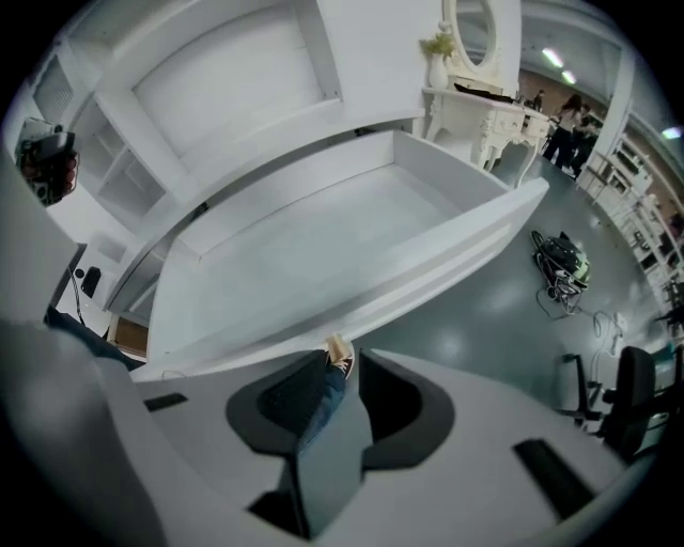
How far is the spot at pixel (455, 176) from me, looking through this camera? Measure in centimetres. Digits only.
20.7
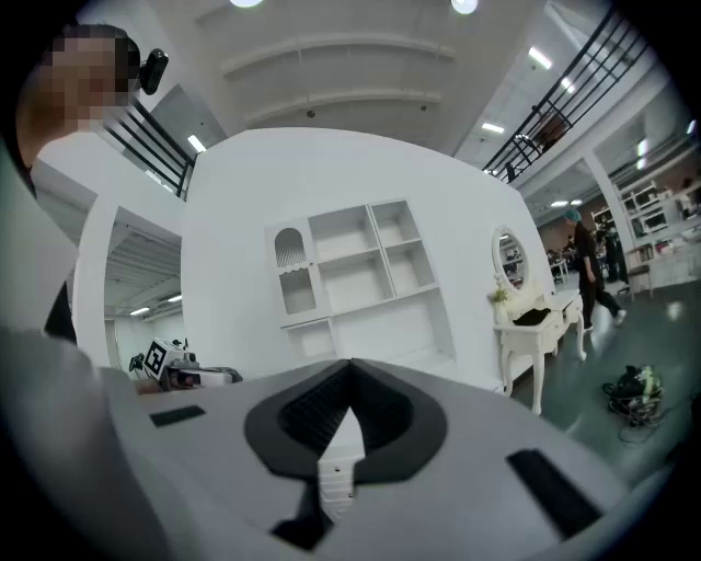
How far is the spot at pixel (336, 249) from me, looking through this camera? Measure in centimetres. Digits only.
122.1
